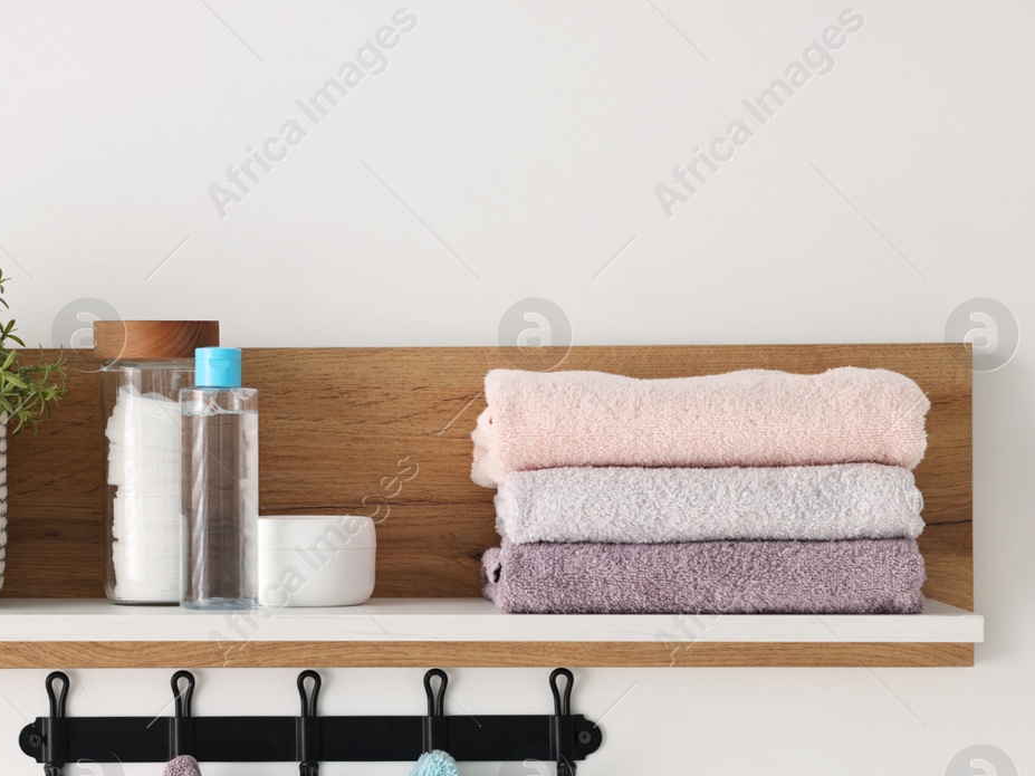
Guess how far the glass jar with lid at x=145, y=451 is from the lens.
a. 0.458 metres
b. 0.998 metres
b. 0.998 metres
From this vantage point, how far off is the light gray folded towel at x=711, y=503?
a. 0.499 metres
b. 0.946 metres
b. 0.946 metres
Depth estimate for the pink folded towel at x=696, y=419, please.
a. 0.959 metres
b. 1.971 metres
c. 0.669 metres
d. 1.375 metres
a. 0.959 metres
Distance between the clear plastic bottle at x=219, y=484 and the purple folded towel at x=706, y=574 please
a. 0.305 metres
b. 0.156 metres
a. 0.305 metres
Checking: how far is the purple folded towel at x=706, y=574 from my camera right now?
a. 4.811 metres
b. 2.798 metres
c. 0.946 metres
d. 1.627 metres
c. 0.946 metres
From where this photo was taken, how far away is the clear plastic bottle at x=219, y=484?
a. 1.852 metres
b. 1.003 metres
b. 1.003 metres
